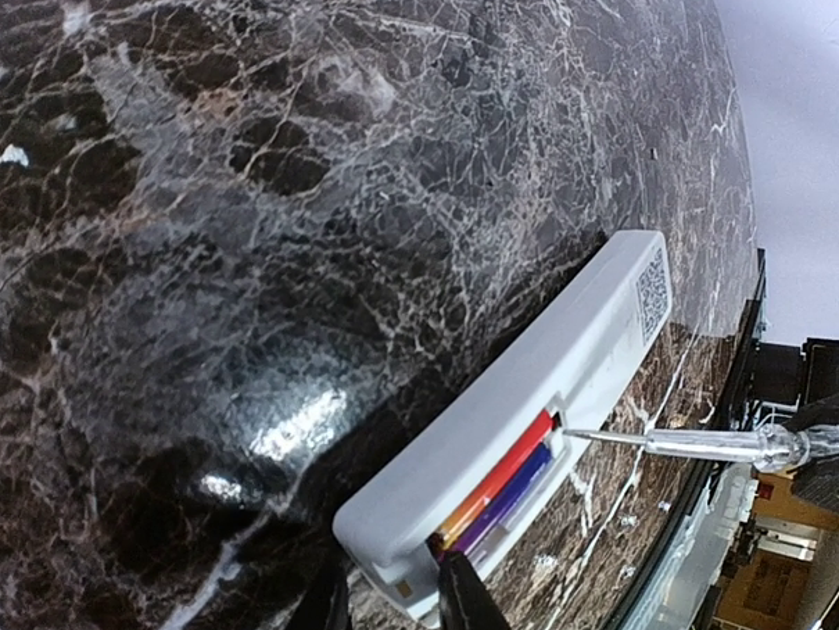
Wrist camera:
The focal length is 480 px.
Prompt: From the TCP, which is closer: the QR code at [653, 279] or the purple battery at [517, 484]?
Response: purple battery

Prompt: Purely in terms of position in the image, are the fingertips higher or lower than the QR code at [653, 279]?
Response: lower

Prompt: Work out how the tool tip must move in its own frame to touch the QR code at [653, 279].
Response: right 9.1 cm / up 4.0 cm / forward 7.8 cm

